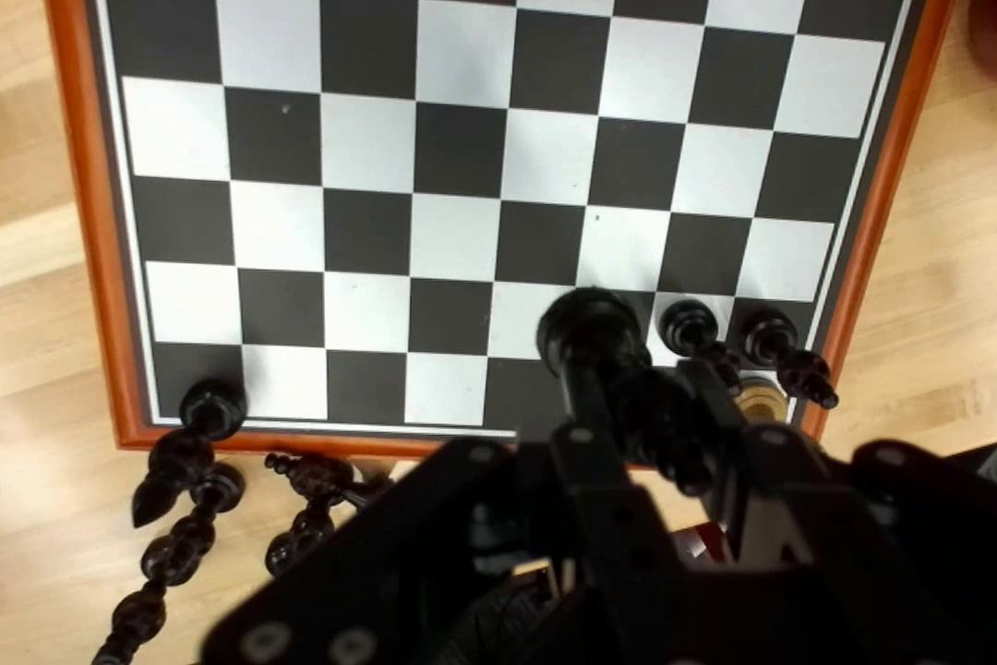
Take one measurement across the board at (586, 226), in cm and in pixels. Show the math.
Physical size ~ 34.6 cm
Endpoints: (111, 226), (863, 226)
Size in pixels = 863 - 111 = 752 px
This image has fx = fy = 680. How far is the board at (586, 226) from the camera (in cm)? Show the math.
Depth = focal length * physical size / size in pixels = 680 * 34.6 / 752 = 31.3 cm
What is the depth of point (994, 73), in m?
0.309
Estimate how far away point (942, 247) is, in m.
0.347
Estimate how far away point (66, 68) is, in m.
0.280
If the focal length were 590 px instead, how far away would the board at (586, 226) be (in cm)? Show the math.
Depth = focal length * physical size / size in pixels = 590 * 34.6 / 752 = 27.1 cm
